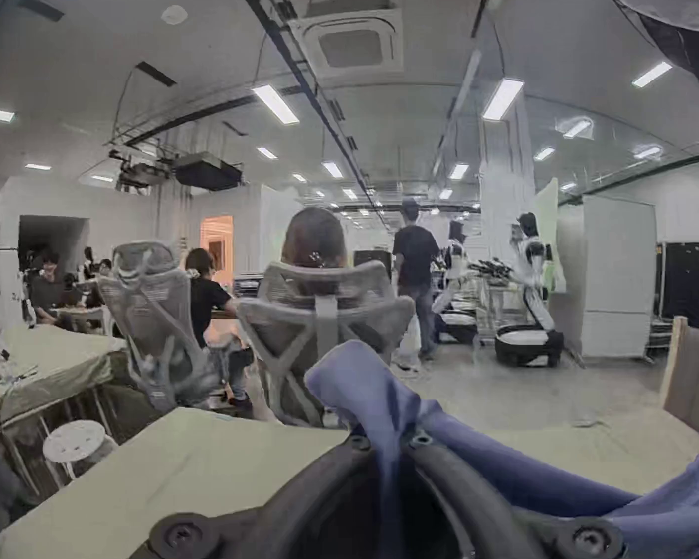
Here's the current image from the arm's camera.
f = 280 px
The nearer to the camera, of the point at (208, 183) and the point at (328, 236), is the point at (328, 236).
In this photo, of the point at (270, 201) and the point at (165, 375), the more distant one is the point at (270, 201).
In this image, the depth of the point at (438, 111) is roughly 18.3 ft.
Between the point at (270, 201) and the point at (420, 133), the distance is 13.4 ft.
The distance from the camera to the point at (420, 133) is 21.3 ft.
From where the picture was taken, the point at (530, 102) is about 15.5 ft away.
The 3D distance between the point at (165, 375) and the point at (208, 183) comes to 20.7 ft.
